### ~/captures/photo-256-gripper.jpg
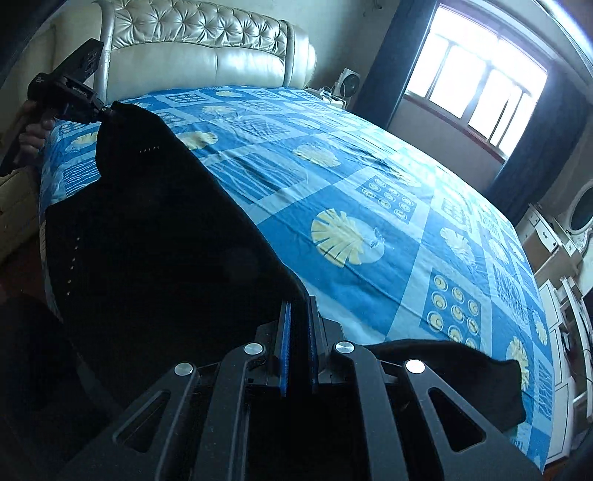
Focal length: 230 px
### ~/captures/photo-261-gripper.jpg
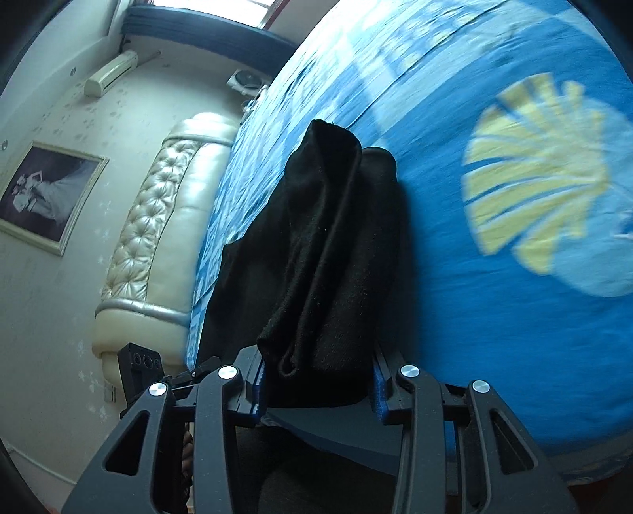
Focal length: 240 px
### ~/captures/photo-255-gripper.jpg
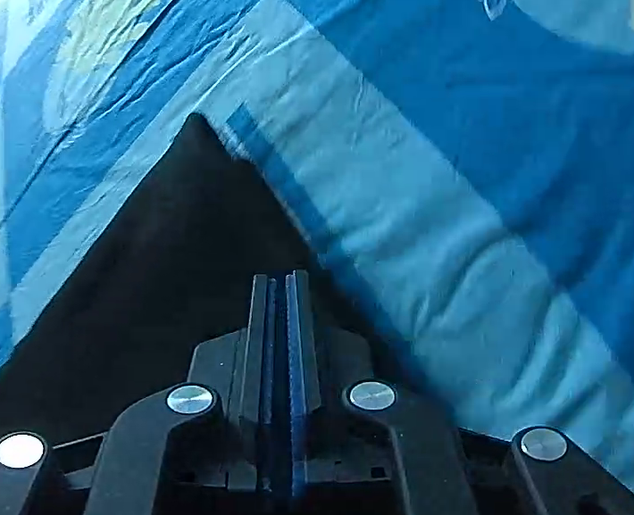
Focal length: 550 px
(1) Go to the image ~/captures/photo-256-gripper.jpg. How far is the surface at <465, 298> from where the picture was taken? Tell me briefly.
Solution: It's 33 cm away.
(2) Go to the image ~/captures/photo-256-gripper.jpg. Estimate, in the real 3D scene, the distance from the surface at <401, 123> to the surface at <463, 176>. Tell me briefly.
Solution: Best guess: 105 cm.
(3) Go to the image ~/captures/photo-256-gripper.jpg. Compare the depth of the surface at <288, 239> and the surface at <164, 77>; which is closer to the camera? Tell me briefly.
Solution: It looks like the surface at <288, 239> is nearer.
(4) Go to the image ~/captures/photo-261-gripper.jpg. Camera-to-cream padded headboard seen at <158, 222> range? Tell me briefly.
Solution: Roughly 114 cm from the viewpoint.
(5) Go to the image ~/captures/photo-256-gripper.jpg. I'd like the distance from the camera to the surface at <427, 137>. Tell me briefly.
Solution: Roughly 227 cm from the viewpoint.
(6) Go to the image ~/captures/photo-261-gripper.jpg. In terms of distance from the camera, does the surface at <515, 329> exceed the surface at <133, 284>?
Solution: Nope.
